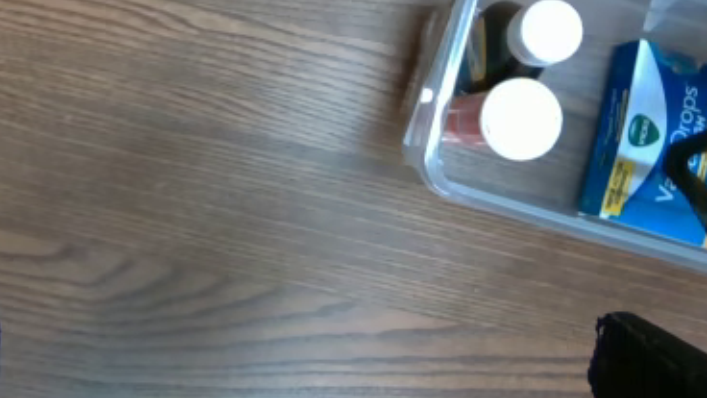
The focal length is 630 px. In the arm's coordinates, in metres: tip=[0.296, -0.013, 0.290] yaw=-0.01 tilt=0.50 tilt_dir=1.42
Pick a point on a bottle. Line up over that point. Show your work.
Bottle: at (527, 37)
Where the gripper would land: (255, 186)
Gap right in the image ≈ 0.122 m
Gap up in the image ≈ 0.077 m
Image right, in the arm's axes = (cos(yaw), sin(yaw)) = (cos(-0.01), sin(-0.01)) = (1.000, -0.010)
Image up, in the arm's axes = (-sin(yaw), cos(yaw)) = (0.010, 1.000)
Move = gap right * image right + gap up * image up = 0.122 * (1.000, -0.010) + 0.077 * (0.010, 1.000) = (0.123, 0.076) m
Goal = tip + move = (0.296, -0.013) + (0.123, 0.076) = (0.419, 0.063) m
Distance to move = sqrt(0.123^2 + 0.076^2) = 0.145 m
Lined up to begin with (within 0.02 m)? 0.145 >= 0.02, so no
